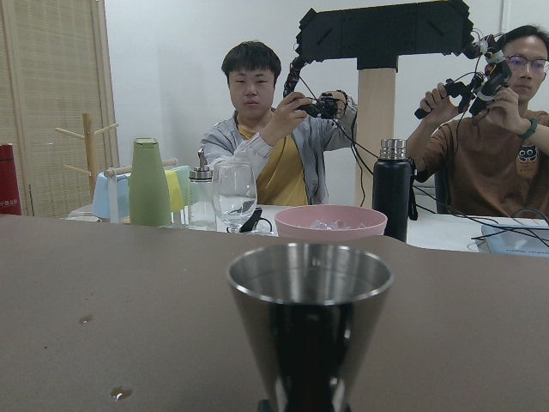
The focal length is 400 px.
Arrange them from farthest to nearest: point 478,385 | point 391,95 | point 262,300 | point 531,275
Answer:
point 391,95, point 531,275, point 478,385, point 262,300

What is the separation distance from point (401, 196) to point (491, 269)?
350mm

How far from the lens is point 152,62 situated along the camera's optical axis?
8.552ft

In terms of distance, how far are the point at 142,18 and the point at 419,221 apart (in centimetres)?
232.5

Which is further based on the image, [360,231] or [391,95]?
[391,95]

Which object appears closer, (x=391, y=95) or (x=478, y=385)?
(x=478, y=385)

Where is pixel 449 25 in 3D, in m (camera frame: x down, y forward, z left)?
(-0.442, 0.962, -0.421)

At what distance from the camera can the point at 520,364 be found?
261 mm

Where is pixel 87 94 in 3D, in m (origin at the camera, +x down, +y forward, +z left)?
(-0.507, 1.784, 0.841)

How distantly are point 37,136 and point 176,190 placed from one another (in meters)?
1.09

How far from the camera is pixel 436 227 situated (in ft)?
3.27

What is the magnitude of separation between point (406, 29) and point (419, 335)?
0.91m

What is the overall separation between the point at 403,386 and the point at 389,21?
38.46 inches

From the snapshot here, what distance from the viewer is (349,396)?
230mm

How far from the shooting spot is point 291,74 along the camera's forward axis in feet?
4.05

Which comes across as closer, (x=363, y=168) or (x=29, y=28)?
(x=363, y=168)

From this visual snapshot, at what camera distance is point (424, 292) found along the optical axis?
37.2 cm

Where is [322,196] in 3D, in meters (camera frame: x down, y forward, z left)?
(-0.045, 1.480, -0.175)

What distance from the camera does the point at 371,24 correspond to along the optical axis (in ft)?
3.34

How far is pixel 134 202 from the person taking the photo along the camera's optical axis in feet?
2.22

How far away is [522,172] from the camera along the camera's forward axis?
1356mm

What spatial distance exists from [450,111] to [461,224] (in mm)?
371

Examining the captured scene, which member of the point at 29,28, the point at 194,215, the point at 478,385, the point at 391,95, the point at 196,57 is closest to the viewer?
the point at 478,385
